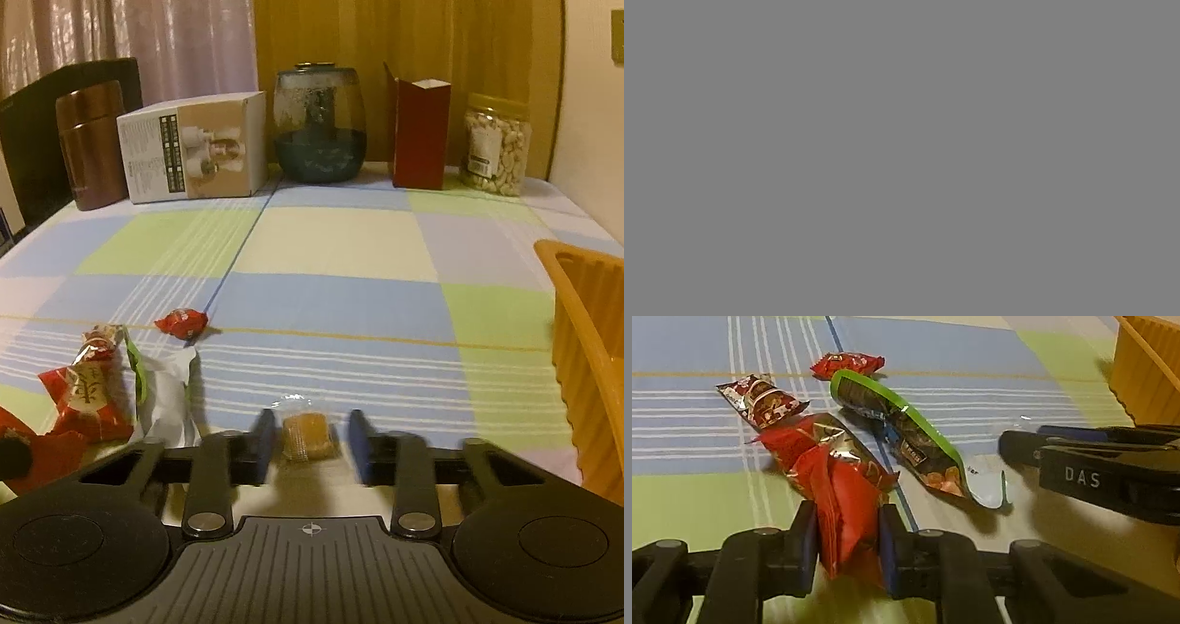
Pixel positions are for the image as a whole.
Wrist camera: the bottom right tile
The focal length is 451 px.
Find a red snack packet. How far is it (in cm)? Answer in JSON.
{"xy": [843, 497], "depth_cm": 14.2}
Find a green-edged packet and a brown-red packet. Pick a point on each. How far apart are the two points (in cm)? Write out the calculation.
Green-edged packet: pixel (904, 437), depth ≈ 22.9 cm
Brown-red packet: pixel (761, 402), depth ≈ 23.6 cm
Gap in the image plane ≈ 7.7 cm
Depth gap = 23.6 - 22.9 = 0.7 cm
Total distance = √(gap in the image plane² + depth gap²) = √(7.7² + 0.7²) = 7.7 cm
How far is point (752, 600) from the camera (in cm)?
7.3
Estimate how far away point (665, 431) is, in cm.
21.8
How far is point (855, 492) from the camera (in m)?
0.145
